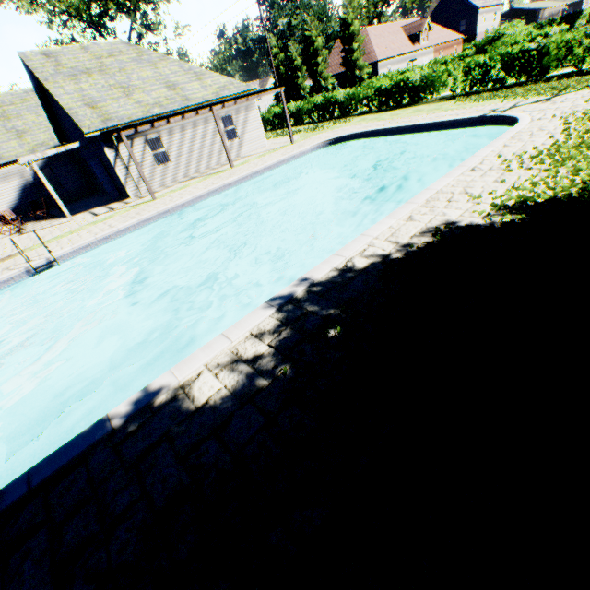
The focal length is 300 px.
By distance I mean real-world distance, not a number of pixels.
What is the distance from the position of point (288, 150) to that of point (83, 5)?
37.4m

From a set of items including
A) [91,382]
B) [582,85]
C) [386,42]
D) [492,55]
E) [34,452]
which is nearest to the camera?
[34,452]

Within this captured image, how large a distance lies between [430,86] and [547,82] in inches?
262

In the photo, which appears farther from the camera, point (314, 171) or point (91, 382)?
point (314, 171)

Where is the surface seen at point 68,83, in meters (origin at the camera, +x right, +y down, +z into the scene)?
(-12.03, -11.25, 15.68)

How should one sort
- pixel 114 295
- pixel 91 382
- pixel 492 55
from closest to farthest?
pixel 91 382 → pixel 114 295 → pixel 492 55

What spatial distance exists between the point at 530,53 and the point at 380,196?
11.4 metres

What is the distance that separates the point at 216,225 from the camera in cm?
1419

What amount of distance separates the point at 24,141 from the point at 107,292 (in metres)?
18.9

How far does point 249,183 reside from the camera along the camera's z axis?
14727mm

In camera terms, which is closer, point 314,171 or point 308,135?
point 314,171

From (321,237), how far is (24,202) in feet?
73.9

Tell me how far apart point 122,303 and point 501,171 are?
11665mm

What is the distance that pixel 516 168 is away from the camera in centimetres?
682

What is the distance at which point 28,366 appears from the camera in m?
7.90

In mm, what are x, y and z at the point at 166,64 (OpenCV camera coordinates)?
(-8004, -14372, 18359)

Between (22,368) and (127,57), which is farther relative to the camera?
(127,57)

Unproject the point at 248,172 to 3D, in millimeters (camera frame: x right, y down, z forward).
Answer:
(-2282, -5988, 14461)

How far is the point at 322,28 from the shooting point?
45156mm

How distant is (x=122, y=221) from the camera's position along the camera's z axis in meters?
12.4

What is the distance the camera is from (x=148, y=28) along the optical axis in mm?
31922

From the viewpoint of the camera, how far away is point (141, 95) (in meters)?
16.6

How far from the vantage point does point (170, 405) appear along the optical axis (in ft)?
11.4
